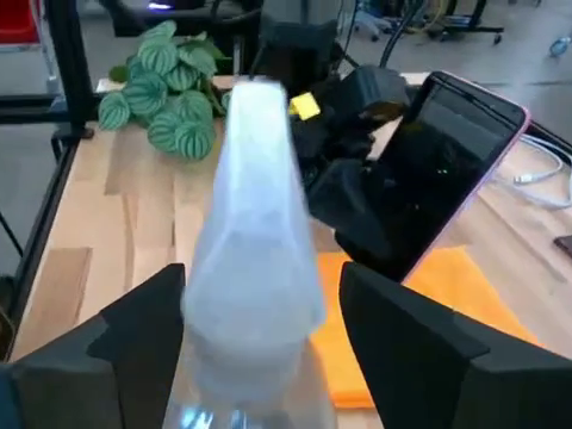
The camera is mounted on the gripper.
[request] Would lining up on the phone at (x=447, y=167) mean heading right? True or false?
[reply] true
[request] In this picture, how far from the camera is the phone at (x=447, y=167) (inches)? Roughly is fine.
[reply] 10
